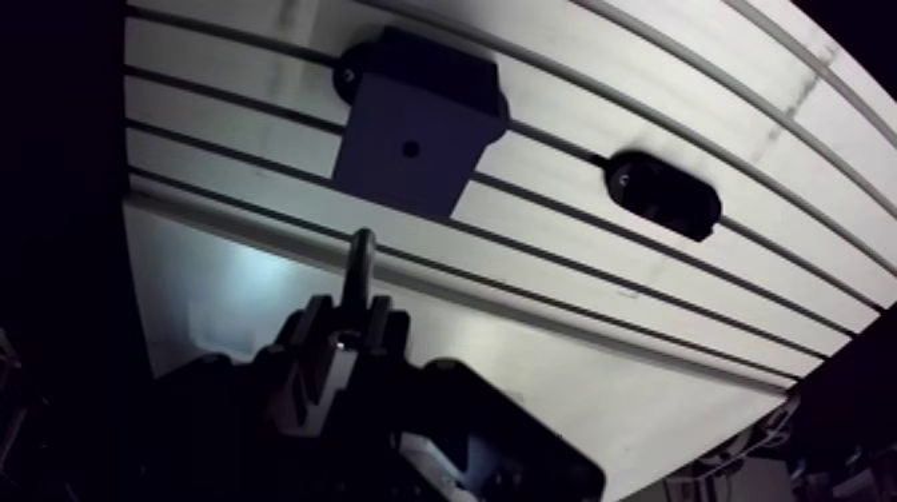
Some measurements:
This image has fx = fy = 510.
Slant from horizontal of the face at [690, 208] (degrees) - 69 degrees
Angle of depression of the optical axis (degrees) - 48 degrees
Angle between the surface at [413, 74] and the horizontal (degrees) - 87 degrees
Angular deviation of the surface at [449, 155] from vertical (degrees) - 89 degrees
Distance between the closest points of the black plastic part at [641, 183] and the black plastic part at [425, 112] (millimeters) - 85 millimeters
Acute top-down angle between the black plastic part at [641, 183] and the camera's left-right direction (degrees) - 7 degrees
